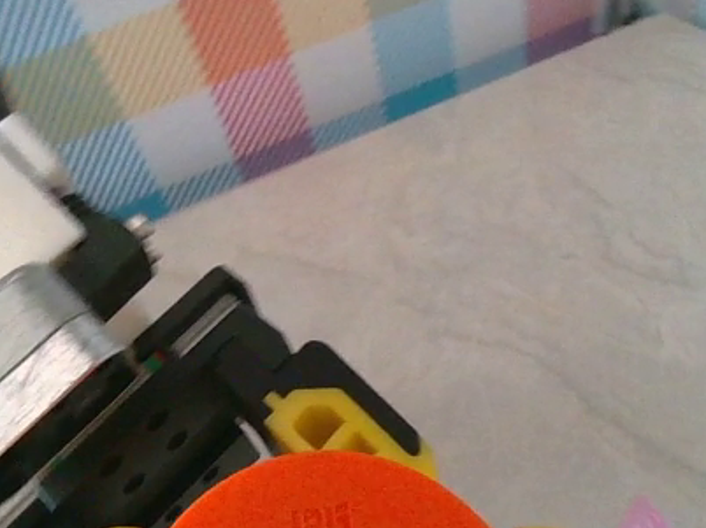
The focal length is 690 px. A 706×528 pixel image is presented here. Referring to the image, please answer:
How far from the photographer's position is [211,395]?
7.02 inches

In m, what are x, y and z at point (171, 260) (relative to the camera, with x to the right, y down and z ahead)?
(-0.165, -0.003, 0.617)

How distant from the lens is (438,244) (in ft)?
1.853

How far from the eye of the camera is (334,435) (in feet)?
0.552

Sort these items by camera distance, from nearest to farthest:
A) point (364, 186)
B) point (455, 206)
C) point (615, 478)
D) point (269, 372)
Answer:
point (269, 372) < point (615, 478) < point (455, 206) < point (364, 186)

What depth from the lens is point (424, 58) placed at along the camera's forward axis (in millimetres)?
767

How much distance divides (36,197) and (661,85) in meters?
0.653

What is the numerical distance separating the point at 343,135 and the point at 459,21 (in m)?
0.168

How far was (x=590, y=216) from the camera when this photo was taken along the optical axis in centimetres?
55.4

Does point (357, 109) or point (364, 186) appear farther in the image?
point (357, 109)

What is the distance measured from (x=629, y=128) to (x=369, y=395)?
20.96 inches

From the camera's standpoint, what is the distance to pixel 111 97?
25.75 inches

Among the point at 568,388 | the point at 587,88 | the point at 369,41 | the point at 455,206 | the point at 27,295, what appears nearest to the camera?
the point at 27,295

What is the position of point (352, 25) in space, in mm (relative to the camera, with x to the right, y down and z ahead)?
(-2, -239, 712)

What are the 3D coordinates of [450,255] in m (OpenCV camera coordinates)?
(0.075, -0.006, 0.552)

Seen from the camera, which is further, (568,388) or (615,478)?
(568,388)

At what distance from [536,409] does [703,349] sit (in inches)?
4.38

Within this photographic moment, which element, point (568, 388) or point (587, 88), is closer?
point (568, 388)

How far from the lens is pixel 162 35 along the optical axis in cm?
64.2

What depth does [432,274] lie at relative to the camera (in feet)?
1.773

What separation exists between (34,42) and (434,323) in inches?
16.78

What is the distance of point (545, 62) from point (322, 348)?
0.635 meters

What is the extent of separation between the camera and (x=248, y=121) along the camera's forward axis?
2.388ft
